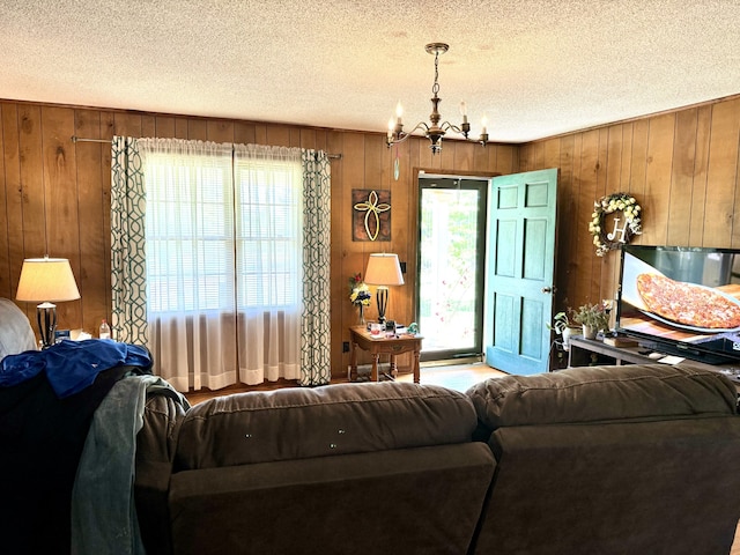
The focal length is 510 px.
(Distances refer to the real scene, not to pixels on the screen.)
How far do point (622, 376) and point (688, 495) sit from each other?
1.21ft

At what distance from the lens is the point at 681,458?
4.56 ft

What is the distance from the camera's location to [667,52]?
2.65m

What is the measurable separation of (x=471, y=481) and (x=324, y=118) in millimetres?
3595

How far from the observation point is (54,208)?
3.93m

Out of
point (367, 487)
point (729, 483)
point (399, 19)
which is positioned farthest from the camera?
point (399, 19)

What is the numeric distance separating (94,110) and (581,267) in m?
4.32

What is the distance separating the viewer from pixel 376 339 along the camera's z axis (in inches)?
169

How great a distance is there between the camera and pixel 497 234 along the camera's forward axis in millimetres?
5336

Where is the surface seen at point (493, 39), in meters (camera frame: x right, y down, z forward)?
(0.60, -1.16, 2.52)

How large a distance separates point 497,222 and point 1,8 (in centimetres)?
430

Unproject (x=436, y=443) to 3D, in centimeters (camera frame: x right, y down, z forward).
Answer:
(17, 43, 132)

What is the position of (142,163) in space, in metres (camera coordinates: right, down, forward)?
(-1.78, -0.89, 4.03)

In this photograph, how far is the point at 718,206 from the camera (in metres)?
3.56

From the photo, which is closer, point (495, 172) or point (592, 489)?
point (592, 489)

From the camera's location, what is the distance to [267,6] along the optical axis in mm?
2160

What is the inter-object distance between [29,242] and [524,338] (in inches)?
170

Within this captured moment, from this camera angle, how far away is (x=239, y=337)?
4500 millimetres

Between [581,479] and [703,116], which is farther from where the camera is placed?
[703,116]

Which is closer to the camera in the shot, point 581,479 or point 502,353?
point 581,479

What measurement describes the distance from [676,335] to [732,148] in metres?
1.32

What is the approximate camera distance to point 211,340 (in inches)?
172

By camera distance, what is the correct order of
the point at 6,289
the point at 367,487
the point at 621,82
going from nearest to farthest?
the point at 367,487 < the point at 621,82 < the point at 6,289
